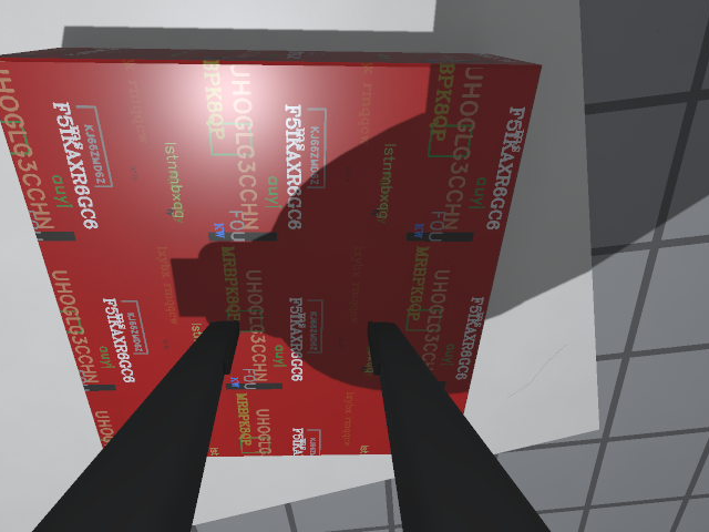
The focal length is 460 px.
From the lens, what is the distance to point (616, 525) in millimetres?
288

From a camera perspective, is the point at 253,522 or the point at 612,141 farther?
the point at 253,522

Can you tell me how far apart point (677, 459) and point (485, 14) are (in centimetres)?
25.4

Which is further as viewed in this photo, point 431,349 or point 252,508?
point 252,508

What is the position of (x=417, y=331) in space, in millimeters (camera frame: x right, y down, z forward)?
(20, 22, 151)

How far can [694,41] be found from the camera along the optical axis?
0.514ft

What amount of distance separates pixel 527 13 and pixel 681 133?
0.243 ft

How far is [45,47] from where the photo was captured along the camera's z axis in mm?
136

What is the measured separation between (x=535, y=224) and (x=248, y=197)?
0.12 meters

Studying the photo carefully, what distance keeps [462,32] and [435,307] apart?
8.7 centimetres

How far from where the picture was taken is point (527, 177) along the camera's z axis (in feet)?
0.57

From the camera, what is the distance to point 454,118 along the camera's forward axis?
0.12m

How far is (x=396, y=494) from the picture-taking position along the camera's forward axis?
10.14 inches

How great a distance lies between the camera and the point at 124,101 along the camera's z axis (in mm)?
109

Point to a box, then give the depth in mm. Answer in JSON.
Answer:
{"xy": [267, 221], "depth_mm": 127}

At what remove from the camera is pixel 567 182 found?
17.5 cm

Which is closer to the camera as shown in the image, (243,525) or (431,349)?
(431,349)

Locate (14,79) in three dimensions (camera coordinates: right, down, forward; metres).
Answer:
(-0.081, -0.045, 0.104)
